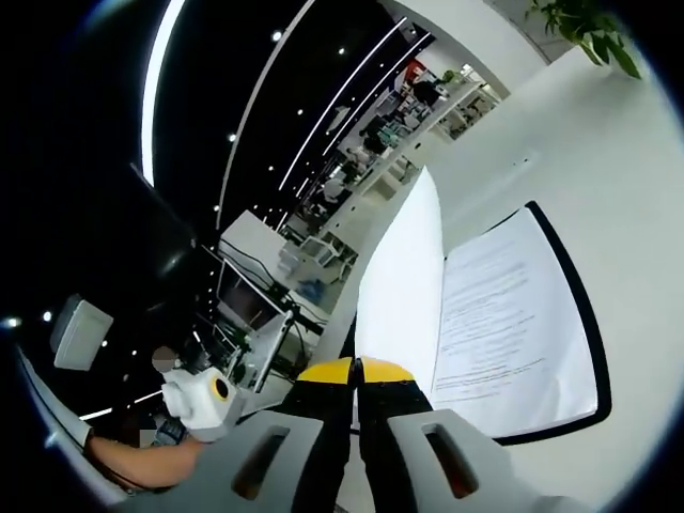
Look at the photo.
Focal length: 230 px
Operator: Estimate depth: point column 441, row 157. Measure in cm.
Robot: 83.9 cm
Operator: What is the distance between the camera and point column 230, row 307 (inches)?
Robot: 31.1 in
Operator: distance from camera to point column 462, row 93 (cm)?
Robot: 168.7 cm
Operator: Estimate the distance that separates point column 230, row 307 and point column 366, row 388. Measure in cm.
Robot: 87.0 cm
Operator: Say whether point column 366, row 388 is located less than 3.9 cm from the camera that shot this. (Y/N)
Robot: N
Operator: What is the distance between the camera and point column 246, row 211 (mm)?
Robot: 4694 mm
